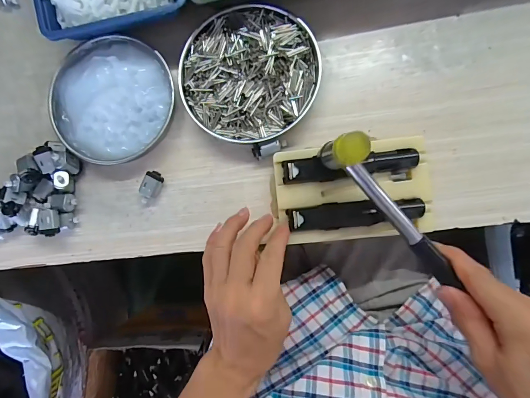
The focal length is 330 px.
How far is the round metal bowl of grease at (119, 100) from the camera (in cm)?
35.5
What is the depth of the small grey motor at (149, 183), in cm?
35.0
